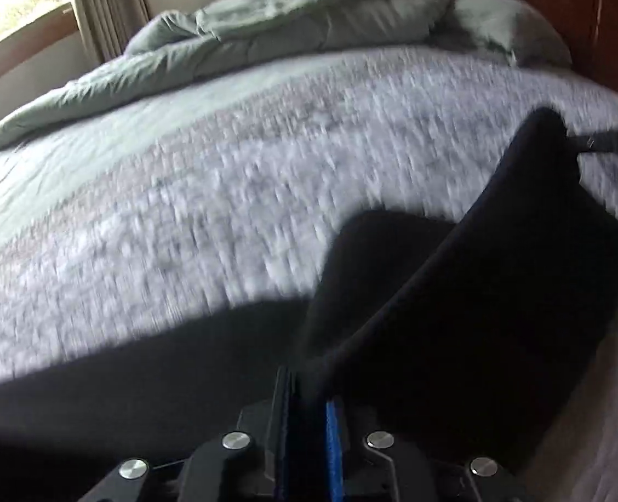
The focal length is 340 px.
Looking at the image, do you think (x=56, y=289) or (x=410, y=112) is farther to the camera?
(x=410, y=112)

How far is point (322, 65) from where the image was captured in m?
0.649

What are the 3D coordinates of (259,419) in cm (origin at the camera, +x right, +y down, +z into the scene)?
(-1.3, 4.4, 7.9)

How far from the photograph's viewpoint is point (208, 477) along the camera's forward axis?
0.056 meters

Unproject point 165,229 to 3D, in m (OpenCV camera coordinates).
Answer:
(-0.139, -0.023, 0.305)

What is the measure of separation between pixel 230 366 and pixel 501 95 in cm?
58.6

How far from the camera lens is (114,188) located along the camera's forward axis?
1.381 ft

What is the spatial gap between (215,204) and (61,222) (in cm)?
27.2

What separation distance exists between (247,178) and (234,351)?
21.7cm

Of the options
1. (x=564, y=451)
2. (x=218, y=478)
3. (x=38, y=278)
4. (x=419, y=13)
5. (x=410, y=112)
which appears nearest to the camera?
(x=218, y=478)

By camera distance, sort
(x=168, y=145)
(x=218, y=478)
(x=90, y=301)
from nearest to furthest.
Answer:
(x=218, y=478) < (x=90, y=301) < (x=168, y=145)

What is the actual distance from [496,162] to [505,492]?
35.2 centimetres

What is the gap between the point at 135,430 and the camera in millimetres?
135

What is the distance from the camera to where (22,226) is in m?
0.421

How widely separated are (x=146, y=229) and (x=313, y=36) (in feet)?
2.226

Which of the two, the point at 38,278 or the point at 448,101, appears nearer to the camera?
the point at 38,278

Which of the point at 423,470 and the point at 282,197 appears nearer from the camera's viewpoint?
the point at 423,470

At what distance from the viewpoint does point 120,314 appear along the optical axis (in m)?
0.240

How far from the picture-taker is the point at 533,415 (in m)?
0.131

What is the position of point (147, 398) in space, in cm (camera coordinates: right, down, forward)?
(-8.7, 7.7, 15.2)

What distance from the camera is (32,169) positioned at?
2.058ft

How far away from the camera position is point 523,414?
0.426 ft

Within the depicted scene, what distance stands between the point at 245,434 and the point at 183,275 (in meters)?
0.207
